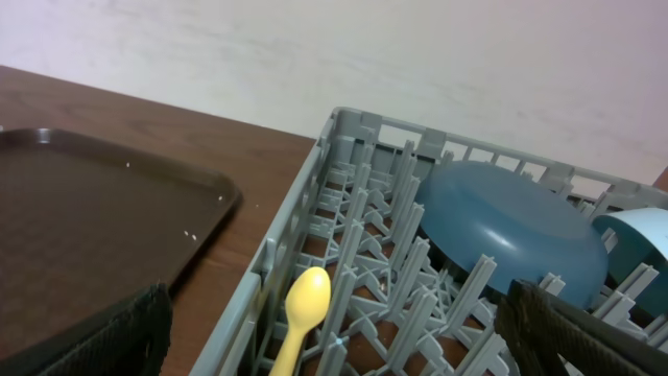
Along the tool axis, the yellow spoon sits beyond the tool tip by twelve centimetres.
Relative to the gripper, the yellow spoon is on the left.
